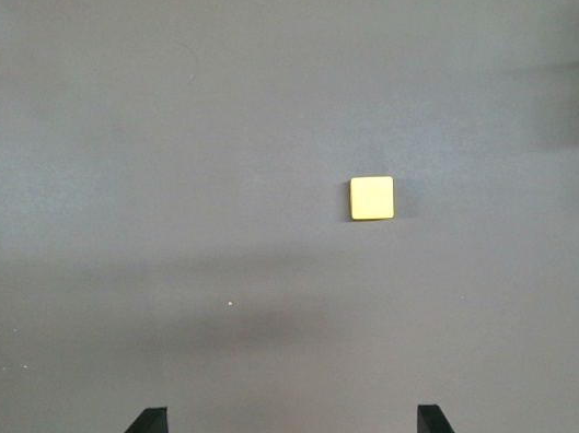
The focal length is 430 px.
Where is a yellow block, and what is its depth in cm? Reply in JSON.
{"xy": [370, 191], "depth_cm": 50.3}
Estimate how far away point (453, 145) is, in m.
0.54
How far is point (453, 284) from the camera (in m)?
0.56
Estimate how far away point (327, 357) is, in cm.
58.4
